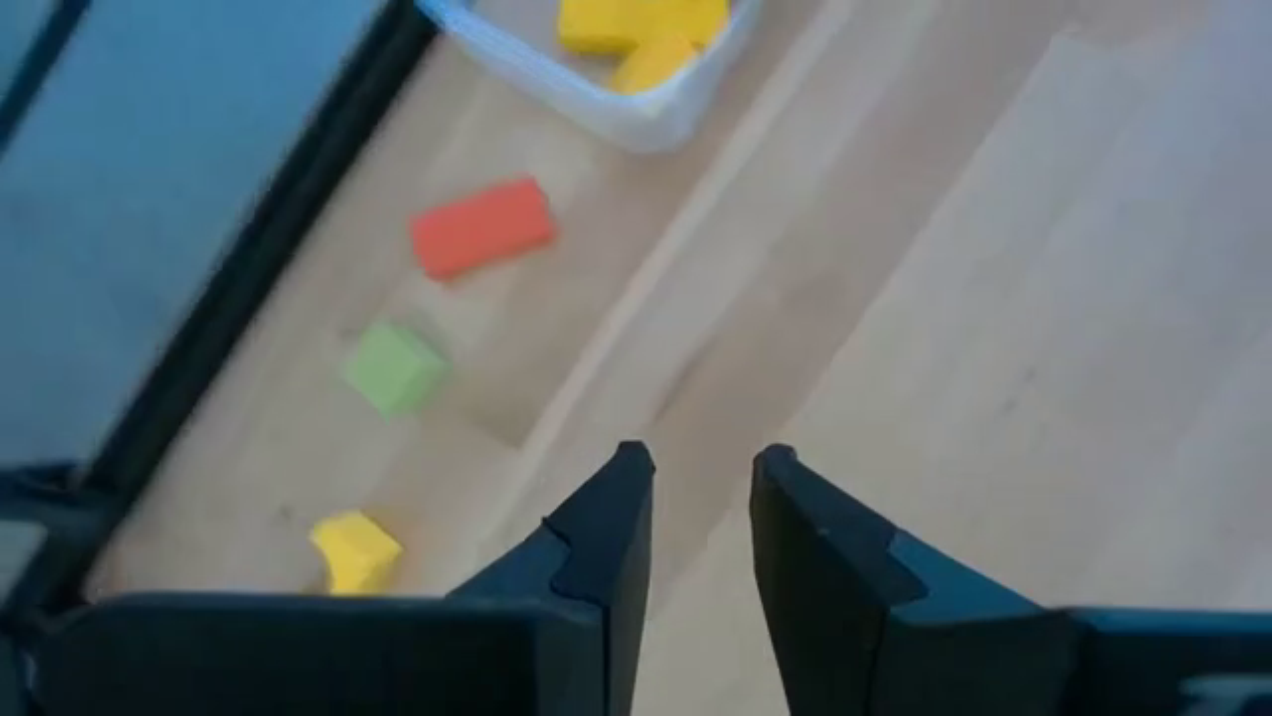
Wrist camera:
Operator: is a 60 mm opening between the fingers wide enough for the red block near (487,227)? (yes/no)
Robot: yes
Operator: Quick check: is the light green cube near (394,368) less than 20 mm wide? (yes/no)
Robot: no
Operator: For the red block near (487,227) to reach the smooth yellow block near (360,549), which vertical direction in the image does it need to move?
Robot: down
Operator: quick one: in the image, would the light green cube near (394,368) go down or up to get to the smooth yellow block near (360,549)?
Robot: down
